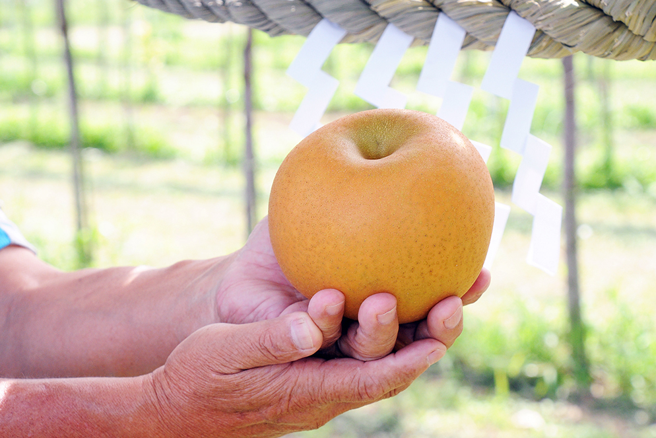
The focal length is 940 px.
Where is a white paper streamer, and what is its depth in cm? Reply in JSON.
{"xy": [315, 75], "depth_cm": 73.7}
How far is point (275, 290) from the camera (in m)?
0.730
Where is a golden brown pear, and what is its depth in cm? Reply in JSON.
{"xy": [383, 211], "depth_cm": 60.0}
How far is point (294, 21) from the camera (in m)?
0.710
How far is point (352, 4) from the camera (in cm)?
68.8
